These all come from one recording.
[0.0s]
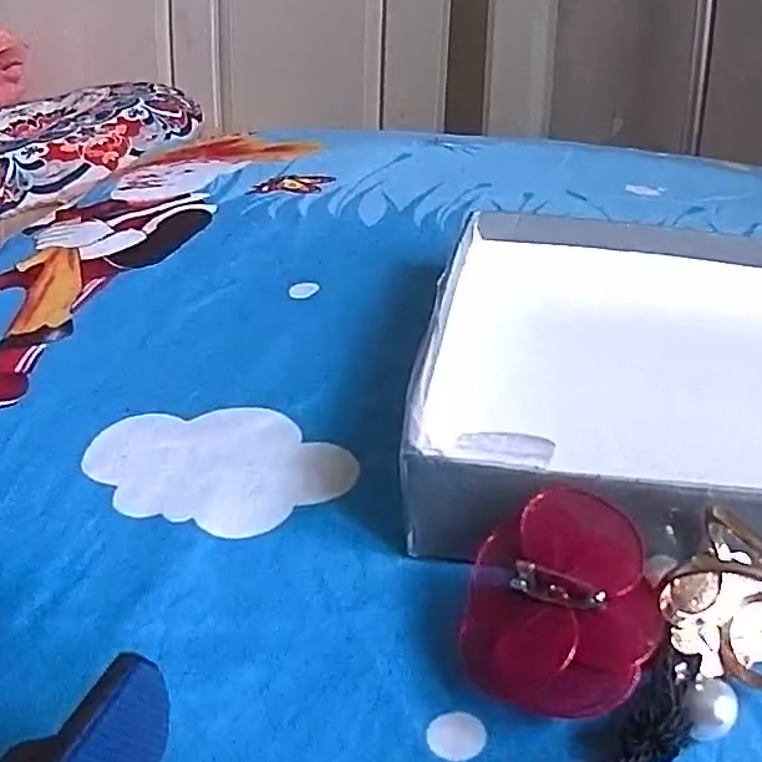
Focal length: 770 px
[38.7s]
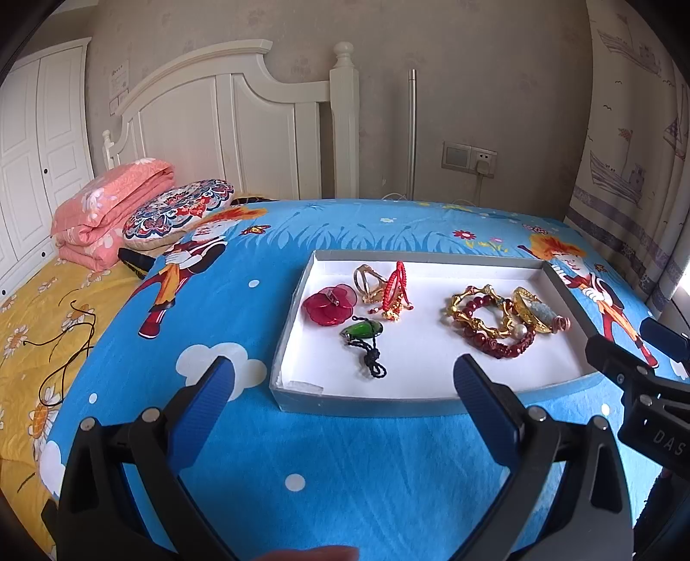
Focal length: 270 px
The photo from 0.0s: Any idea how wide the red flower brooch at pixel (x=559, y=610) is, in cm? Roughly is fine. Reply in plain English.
Around 4 cm across.

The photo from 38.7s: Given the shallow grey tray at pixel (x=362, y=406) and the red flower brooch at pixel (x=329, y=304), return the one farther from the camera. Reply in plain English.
The farther one is the red flower brooch.

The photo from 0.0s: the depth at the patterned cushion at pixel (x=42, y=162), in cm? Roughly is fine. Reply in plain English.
Looks like 57 cm.

